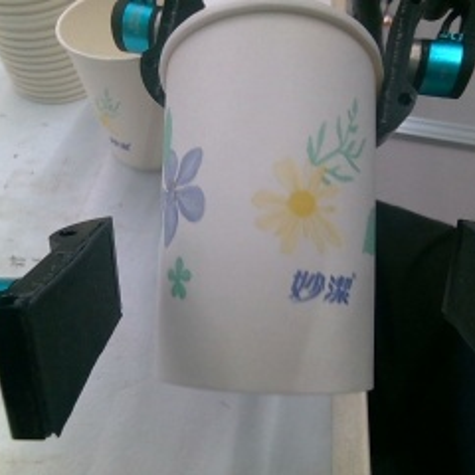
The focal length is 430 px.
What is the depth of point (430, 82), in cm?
12.0
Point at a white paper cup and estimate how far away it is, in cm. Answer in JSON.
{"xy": [270, 72], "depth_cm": 9.2}
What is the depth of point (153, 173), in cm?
26.2
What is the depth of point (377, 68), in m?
0.107
